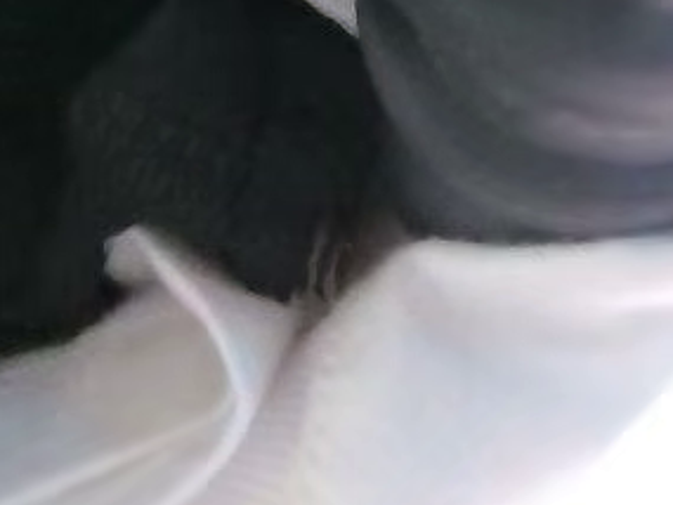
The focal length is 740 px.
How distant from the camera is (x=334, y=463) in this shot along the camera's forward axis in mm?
85

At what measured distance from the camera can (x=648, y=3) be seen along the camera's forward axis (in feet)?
0.189

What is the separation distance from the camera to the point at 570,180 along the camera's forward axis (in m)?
0.074

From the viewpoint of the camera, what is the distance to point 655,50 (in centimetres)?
6.1

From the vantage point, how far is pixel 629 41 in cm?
6.0
